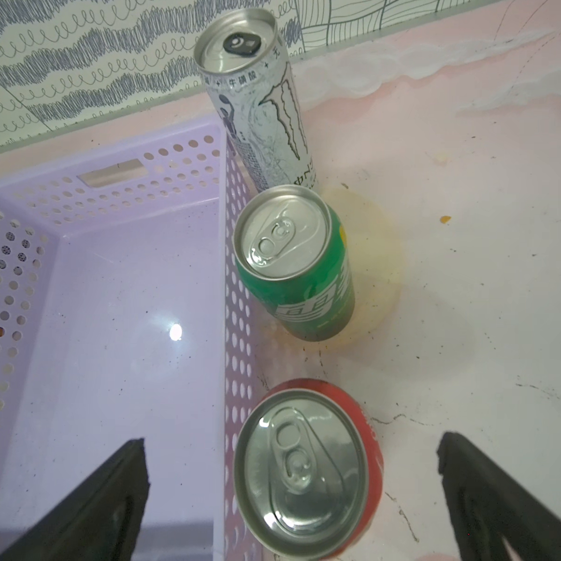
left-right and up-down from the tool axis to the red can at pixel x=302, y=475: right 4 millimeters, down 32 millimeters
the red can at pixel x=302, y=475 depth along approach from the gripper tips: 15 millimeters
